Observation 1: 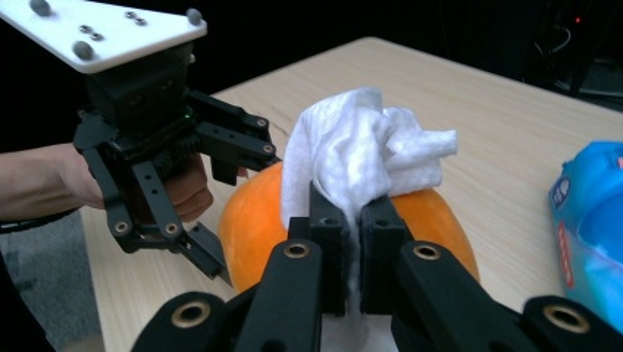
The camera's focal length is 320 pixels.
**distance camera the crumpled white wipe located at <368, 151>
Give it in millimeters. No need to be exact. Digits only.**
91

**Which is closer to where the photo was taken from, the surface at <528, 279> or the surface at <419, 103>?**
surface at <528, 279>

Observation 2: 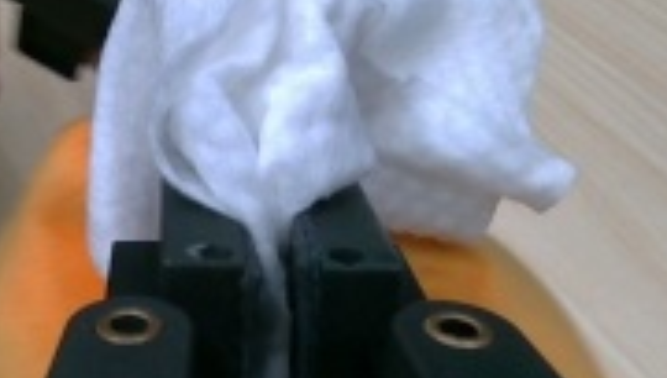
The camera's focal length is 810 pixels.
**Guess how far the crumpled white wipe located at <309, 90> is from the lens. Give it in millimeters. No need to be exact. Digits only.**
89

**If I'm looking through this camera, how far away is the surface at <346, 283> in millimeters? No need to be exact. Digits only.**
76

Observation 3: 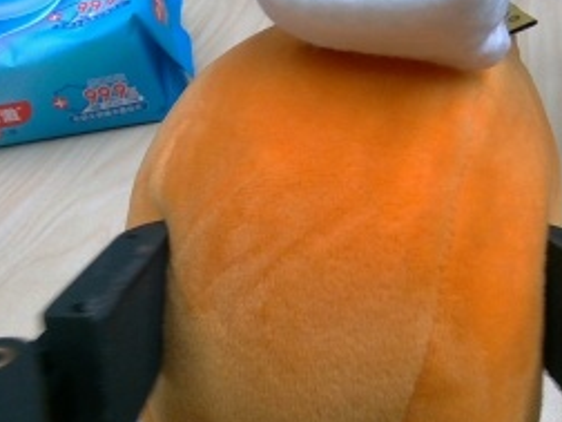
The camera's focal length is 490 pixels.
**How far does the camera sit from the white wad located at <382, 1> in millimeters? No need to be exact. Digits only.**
73

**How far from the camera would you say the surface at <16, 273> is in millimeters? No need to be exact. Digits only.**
209

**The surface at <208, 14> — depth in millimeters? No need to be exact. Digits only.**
362

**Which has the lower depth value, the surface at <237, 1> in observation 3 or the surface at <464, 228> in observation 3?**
surface at <464, 228> in observation 3

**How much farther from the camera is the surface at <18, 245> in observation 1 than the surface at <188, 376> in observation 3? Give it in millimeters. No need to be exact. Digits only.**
1155

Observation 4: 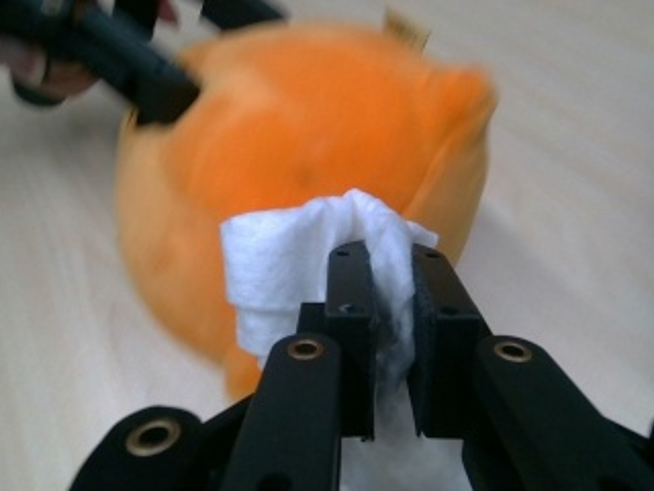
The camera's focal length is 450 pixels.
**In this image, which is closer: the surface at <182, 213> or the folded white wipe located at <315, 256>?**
folded white wipe located at <315, 256>

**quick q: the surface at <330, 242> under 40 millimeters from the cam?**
no

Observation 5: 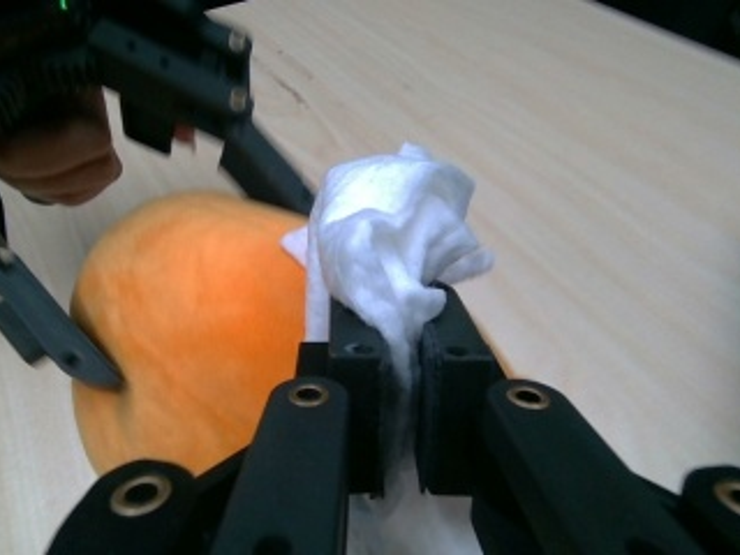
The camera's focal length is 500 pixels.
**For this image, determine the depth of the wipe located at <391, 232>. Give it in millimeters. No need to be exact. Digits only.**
90

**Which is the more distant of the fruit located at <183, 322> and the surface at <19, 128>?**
surface at <19, 128>

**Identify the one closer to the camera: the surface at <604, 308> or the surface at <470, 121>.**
surface at <604, 308>

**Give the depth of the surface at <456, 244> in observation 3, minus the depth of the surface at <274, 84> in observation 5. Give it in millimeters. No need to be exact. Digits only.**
-327

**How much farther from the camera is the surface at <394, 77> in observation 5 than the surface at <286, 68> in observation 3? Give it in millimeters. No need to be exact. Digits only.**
323

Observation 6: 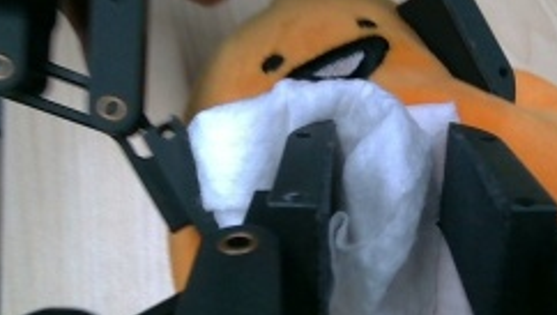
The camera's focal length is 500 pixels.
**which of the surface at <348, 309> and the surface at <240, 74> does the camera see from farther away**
surface at <240, 74>

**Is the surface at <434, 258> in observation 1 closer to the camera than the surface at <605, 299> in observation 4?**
yes

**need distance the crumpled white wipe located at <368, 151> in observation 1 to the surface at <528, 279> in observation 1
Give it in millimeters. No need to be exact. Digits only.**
241

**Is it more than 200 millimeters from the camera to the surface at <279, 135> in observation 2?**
no

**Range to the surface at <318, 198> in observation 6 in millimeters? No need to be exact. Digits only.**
68

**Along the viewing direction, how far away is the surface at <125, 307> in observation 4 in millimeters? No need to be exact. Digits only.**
198

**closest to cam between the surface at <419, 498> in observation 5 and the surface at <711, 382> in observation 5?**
surface at <419, 498> in observation 5

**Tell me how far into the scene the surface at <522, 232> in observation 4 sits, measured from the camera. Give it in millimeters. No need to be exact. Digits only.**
199

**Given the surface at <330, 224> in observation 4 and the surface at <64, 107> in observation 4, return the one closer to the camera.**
surface at <330, 224> in observation 4

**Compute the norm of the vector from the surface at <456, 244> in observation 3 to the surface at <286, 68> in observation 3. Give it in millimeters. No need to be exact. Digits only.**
42

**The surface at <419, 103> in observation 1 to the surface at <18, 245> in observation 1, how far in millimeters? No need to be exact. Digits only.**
1552

